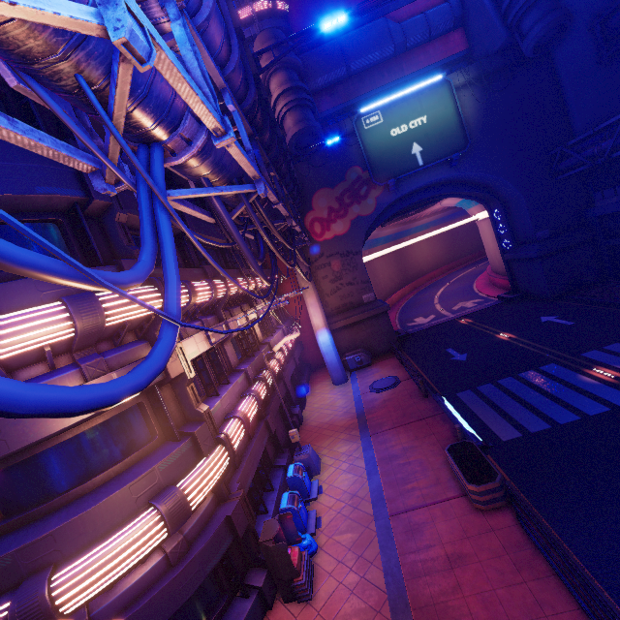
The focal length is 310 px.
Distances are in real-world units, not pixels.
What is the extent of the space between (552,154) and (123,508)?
3244cm

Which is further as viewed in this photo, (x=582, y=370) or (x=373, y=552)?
(x=582, y=370)

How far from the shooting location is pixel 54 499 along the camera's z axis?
634 cm

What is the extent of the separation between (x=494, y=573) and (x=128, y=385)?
9.54 metres

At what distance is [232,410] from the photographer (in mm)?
11023

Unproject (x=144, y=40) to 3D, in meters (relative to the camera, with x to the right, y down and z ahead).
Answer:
(-1.45, -2.37, 2.72)

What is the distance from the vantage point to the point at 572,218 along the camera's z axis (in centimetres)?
2411

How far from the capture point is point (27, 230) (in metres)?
1.92

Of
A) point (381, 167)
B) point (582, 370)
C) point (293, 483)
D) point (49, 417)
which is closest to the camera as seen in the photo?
point (49, 417)

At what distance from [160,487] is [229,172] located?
7313 millimetres

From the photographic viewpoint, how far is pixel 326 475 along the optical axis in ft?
43.6

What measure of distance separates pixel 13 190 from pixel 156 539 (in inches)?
302

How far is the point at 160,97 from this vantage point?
4.12 meters

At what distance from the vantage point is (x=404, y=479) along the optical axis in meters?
11.4

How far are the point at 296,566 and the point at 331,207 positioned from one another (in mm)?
22845

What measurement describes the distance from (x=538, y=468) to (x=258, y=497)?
980 centimetres

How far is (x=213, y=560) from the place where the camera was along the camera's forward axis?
7.58 metres

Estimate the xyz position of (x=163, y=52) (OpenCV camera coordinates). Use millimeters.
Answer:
(-1488, -2607, 3143)

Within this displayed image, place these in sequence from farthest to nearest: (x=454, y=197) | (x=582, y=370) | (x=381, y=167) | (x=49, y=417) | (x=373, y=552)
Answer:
(x=454, y=197) → (x=381, y=167) → (x=582, y=370) → (x=373, y=552) → (x=49, y=417)

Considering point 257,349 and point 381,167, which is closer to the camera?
point 257,349

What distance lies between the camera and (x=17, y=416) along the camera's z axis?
5.57 feet

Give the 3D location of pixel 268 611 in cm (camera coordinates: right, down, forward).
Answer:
(-113, 825, 848)

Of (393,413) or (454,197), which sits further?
(454,197)
